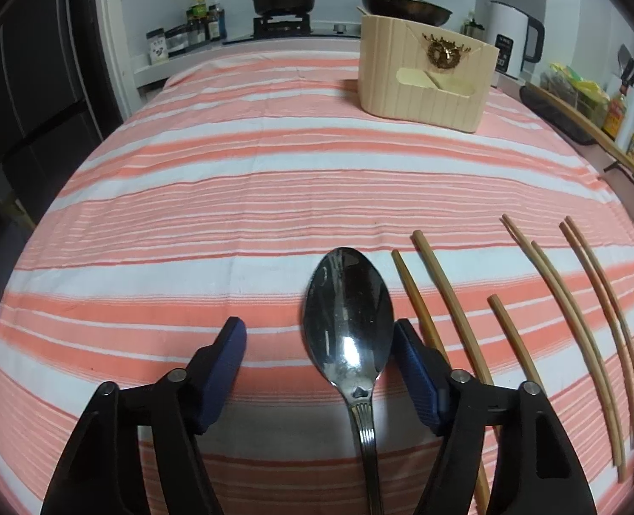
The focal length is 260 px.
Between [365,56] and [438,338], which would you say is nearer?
[438,338]

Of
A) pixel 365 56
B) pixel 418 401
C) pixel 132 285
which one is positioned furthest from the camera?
pixel 365 56

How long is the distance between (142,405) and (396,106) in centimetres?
33.1

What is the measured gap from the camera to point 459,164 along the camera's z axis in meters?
0.212

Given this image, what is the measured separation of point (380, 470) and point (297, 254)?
0.118 meters

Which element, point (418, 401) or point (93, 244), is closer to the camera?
point (418, 401)

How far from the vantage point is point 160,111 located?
32.2 centimetres

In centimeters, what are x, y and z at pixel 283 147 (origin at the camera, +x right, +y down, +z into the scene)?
(-3.0, -9.8, 21.9)

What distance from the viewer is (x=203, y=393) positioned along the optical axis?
6.8 cm

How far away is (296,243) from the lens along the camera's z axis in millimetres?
152

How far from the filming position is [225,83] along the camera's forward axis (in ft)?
1.237

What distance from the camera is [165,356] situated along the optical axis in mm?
108

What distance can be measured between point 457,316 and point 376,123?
0.221 m

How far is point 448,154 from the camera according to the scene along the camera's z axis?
22.2cm

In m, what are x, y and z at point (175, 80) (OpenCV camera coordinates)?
(-0.335, -0.419, 0.451)

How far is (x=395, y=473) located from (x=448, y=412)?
46 mm

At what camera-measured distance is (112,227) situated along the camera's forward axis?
0.163 metres

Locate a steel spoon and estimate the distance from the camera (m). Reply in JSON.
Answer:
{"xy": [348, 316], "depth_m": 0.108}
